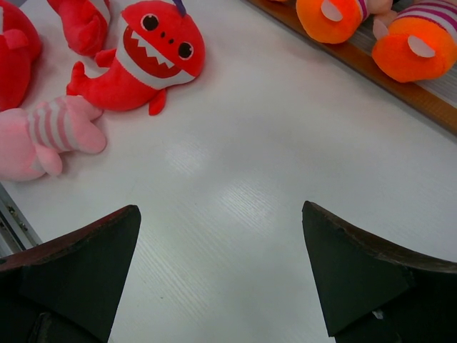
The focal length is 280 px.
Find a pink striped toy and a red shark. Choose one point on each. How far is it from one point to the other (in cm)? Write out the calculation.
Pink striped toy: pixel (33, 137), depth ~ 39.3 cm
Red shark: pixel (159, 53), depth ~ 38.2 cm
Difference in the image plane ~ 21.2 cm
Depth difference = 39.3 - 38.2 = 1.1 cm
Straight-line distance = sqrt(difference in the image plane**2 + depth difference**2) = sqrt(21.2**2 + 1.1**2) = 21.2 cm
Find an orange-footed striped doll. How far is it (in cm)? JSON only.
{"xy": [415, 49], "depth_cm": 27.6}
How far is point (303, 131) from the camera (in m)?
0.38
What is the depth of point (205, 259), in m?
0.35
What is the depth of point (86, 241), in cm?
9.4
